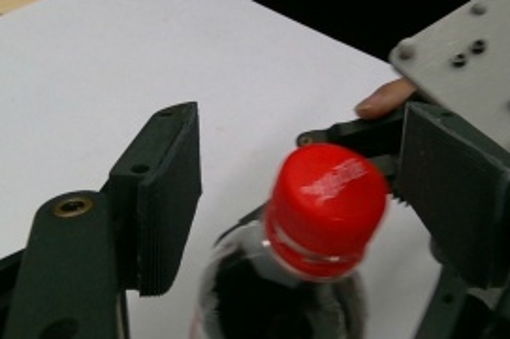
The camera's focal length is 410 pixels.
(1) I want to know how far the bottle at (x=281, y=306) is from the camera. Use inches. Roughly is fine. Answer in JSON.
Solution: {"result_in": 5}
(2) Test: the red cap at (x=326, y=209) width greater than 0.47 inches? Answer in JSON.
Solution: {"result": true}
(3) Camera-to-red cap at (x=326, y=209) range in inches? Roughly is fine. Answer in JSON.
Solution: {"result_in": 4}
